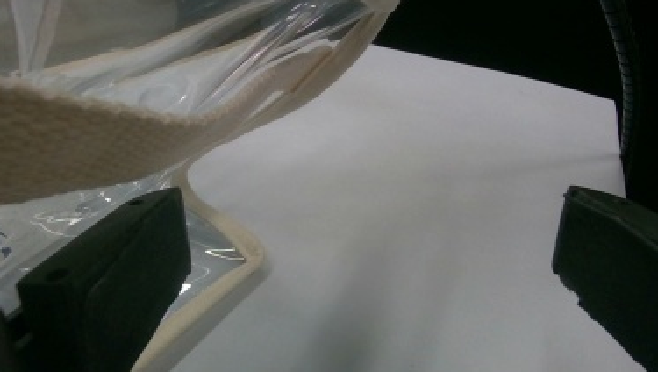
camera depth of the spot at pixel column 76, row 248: 2.5 inches.
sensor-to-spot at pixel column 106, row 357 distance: 2.4 inches.
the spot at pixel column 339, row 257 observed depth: 8.2 inches.
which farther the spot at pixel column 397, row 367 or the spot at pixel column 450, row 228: The spot at pixel column 450, row 228.
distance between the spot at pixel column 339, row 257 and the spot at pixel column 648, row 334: 6.0 inches.
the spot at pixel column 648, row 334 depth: 2.5 inches.
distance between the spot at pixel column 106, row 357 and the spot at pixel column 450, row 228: 8.2 inches.
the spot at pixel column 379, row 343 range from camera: 6.5 inches.
